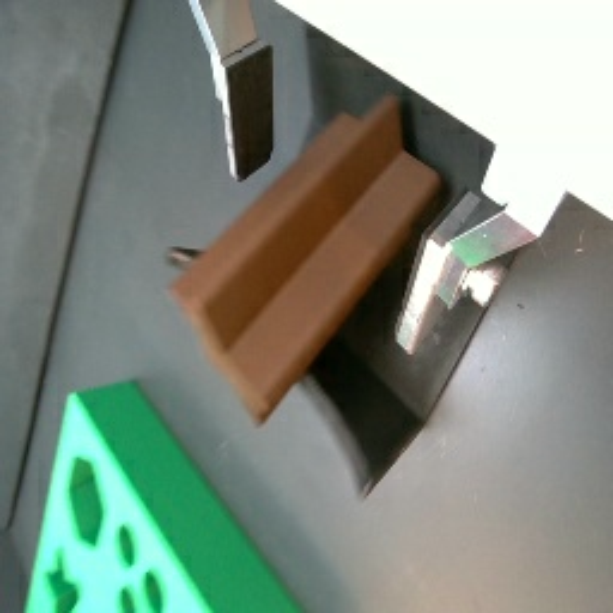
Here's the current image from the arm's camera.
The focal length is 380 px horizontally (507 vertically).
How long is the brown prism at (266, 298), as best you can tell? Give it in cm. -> 10.2
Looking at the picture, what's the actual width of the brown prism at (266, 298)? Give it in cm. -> 5.3
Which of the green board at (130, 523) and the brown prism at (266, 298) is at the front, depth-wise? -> brown prism
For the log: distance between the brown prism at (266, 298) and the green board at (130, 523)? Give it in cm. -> 18.4
